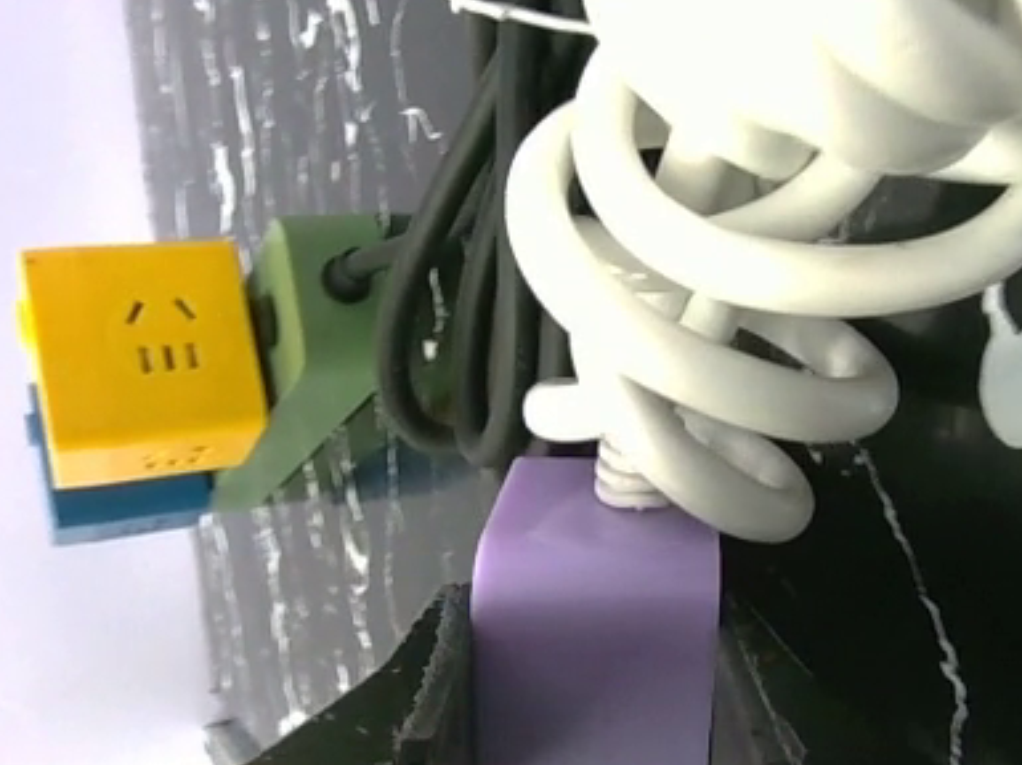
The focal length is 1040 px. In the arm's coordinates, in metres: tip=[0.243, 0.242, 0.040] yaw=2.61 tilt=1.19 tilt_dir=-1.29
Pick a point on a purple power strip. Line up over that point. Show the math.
Purple power strip: at (595, 601)
Where the gripper would land: (770, 587)
Offset right in the picture ≈ 0.018 m (measured in the arm's xy plane; from this camera angle, the point appears left of the landing spot)
Offset up in the picture ≈ 0.008 m
Picture right, in the arm's axes = (cos(yaw), sin(yaw)) = (cos(2.61), sin(2.61)) = (-0.862, 0.507)
Picture up, in the arm's axes = (-sin(yaw), cos(yaw)) = (-0.507, -0.862)
Move = offset right * picture right + offset up * picture up = 0.018 * (-0.862, 0.507) + 0.008 * (-0.507, -0.862) = (-0.020, 0.002) m
Goal = tip + move = (0.243, 0.242) + (-0.020, 0.002) = (0.223, 0.244) m
Length of the move = sqrt((-0.020)^2 + 0.002^2) = 0.02010 m
Lined up already (within 0.02 m)? 0.02010 >= 0.02, so no
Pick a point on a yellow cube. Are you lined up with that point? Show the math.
Yellow cube: at (136, 330)
Where the gripper would land: (770, 587)
Offset right in the picture ≈ -0.199 m
Offset up in the picture ≈ 0.036 m
Picture right, in the arm's axes = (cos(yaw), sin(yaw)) = (cos(2.61), sin(2.61)) = (-0.862, 0.507)
Picture up, in the arm's axes = (-sin(yaw), cos(yaw)) = (-0.507, -0.862)
Move = offset right * picture right + offset up * picture up = -0.199 * (-0.862, 0.507) + 0.036 * (-0.507, -0.862) = (0.153, -0.132) m
Goal = tip + move = (0.243, 0.242) + (0.153, -0.132) = (0.396, 0.110) m
Length of the move = sqrt(0.153^2 + (-0.132)^2) = 0.202 m
Lined up (within 0.02 m)? 0.202 >= 0.02, so no
